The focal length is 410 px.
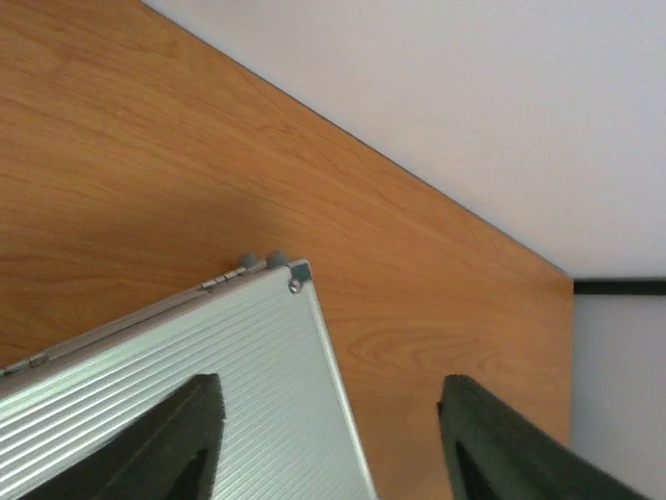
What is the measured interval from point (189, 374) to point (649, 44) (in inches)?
12.67

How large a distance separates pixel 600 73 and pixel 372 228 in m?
0.22

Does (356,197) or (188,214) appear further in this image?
(356,197)

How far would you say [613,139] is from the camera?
336 millimetres

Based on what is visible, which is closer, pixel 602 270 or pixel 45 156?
pixel 45 156

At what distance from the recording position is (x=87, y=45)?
240 millimetres

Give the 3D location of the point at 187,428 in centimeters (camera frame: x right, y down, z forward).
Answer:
(-2.5, 3.2, 7.3)

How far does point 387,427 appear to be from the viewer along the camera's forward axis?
40.8 cm

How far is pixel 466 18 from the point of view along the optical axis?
0.24m

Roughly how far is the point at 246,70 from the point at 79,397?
253mm

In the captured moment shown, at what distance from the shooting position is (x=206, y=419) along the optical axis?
8.3 cm

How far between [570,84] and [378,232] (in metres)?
0.20

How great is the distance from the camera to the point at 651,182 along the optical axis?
39.6 cm

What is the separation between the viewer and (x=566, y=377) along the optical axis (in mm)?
778

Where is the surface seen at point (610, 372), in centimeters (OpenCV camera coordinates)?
(54.2, 23.1, 77.5)

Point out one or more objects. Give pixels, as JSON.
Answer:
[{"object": "case", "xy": [188, 376]}]

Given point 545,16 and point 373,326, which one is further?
point 373,326

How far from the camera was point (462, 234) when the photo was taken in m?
0.54
